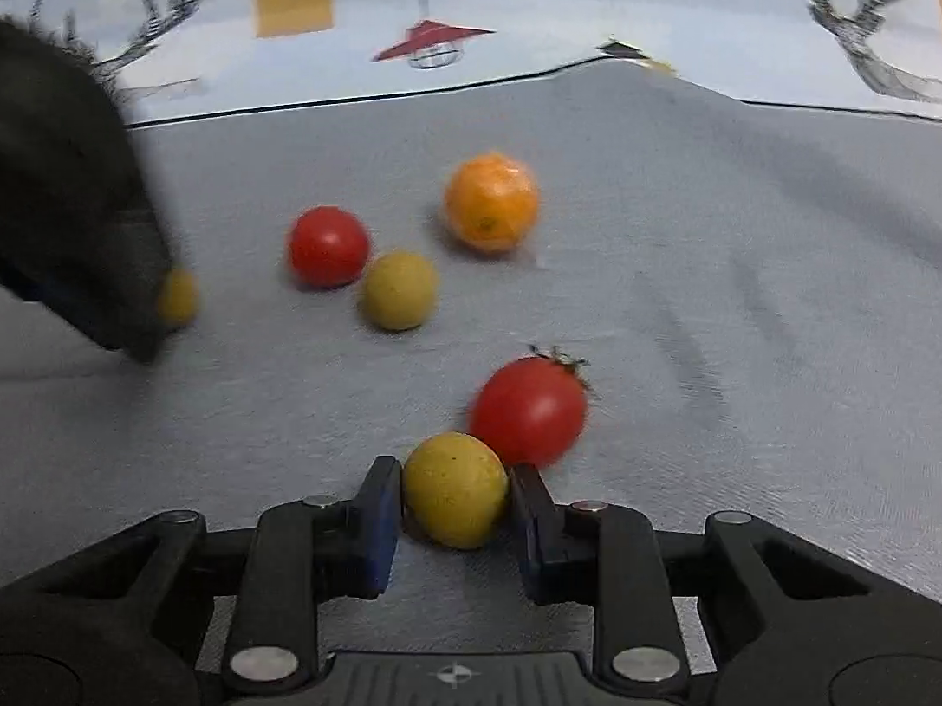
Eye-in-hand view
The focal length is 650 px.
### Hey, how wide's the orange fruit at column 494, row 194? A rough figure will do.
Approximately 4 centimetres

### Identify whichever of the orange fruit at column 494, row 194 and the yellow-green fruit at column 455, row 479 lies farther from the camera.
The orange fruit

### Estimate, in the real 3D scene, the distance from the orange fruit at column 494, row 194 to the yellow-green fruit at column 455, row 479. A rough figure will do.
Approximately 13 centimetres

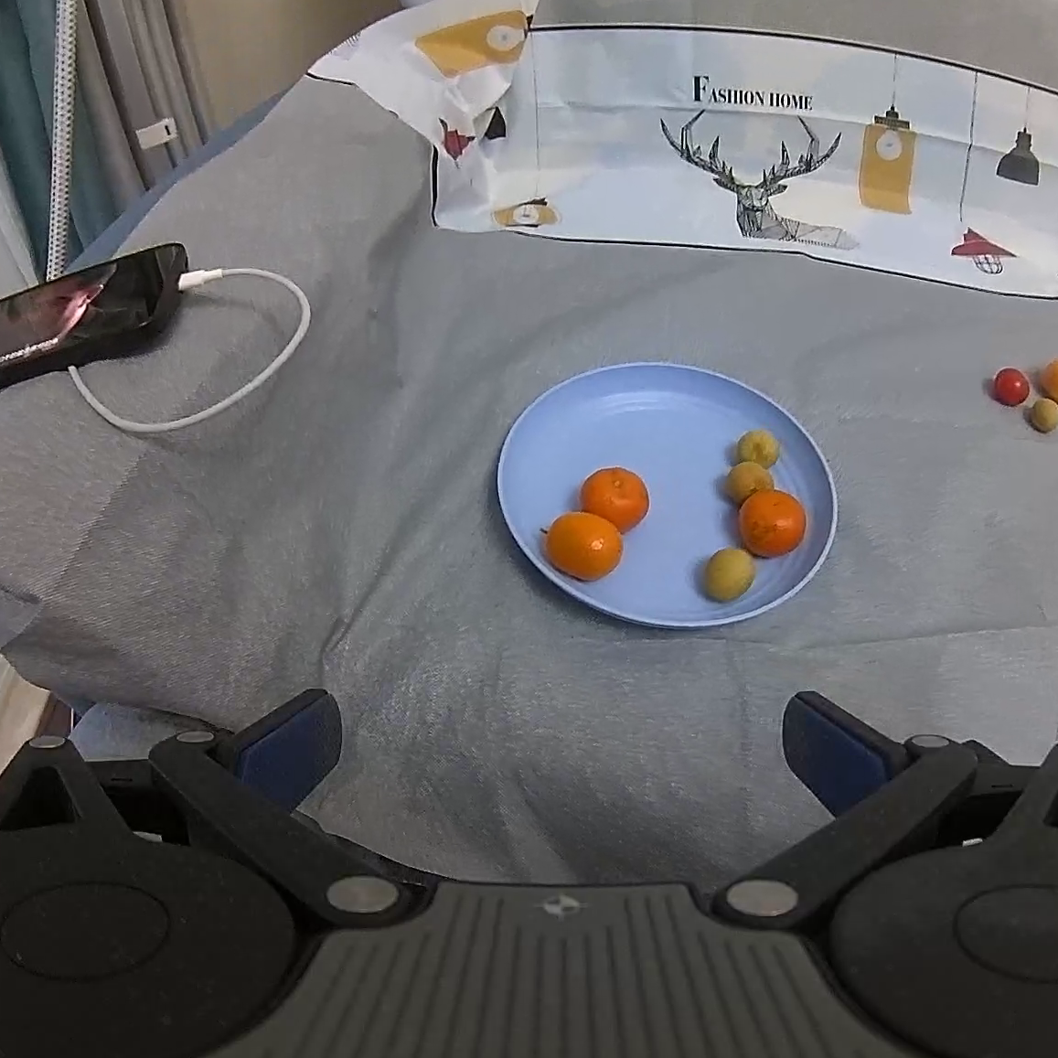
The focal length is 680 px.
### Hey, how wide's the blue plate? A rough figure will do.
Approximately 20 centimetres

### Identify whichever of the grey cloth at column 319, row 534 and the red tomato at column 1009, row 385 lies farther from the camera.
The red tomato

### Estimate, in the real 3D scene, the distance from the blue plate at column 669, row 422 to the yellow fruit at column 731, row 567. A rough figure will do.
Approximately 12 centimetres

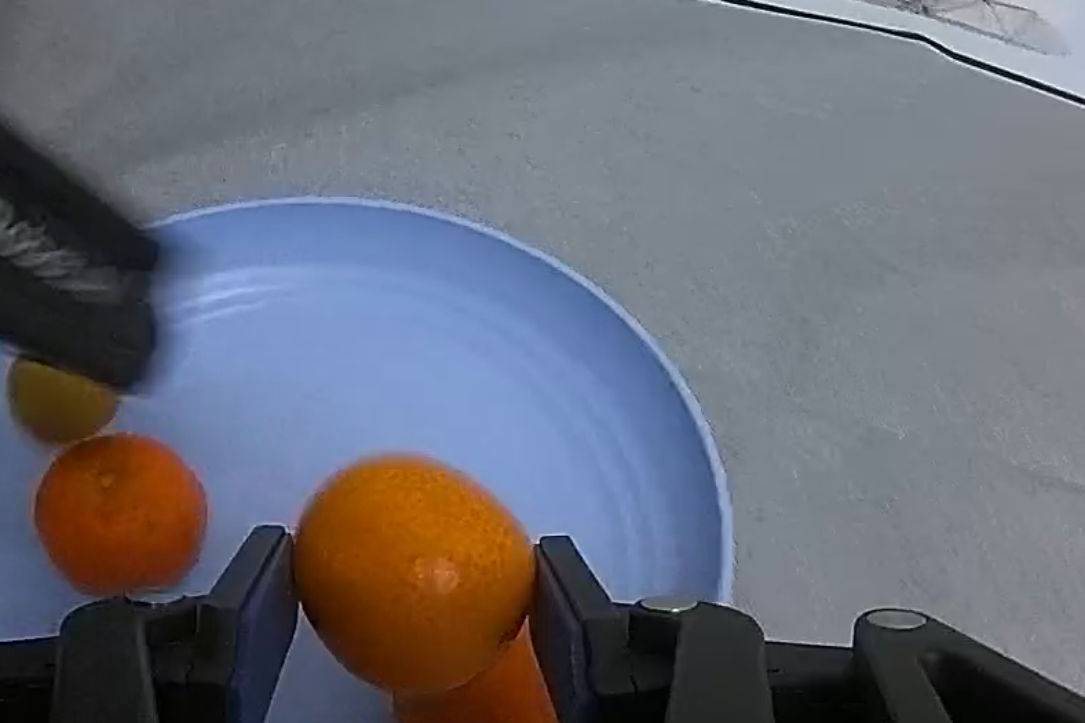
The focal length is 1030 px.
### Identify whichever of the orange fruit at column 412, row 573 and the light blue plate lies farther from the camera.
The light blue plate

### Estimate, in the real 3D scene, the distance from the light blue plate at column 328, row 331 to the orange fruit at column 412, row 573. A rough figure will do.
Approximately 16 centimetres

